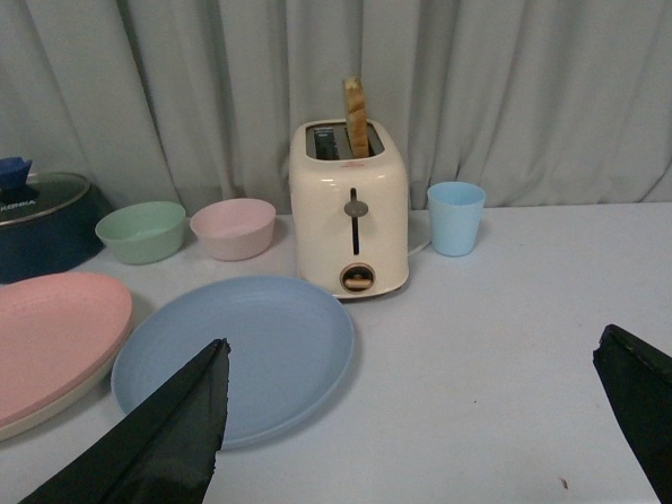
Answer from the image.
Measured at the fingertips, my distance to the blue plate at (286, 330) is 40.8 cm.
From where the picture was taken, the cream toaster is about 46.5 cm away.
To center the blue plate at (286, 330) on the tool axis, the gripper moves 8.8 cm to the left and 26.2 cm down.
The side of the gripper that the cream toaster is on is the left.
